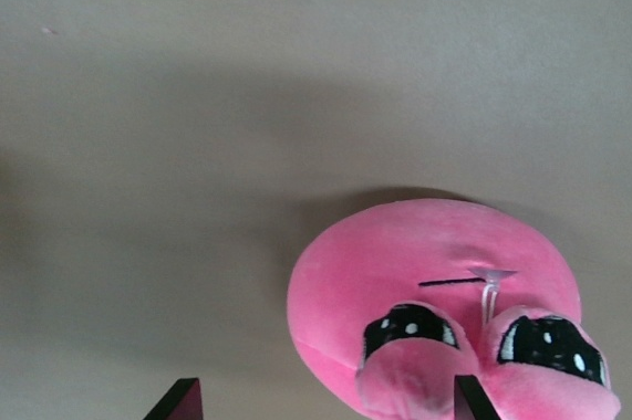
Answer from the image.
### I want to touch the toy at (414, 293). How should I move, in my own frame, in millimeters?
right 40 mm / up 21 mm / forward 55 mm

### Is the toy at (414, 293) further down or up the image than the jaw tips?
up

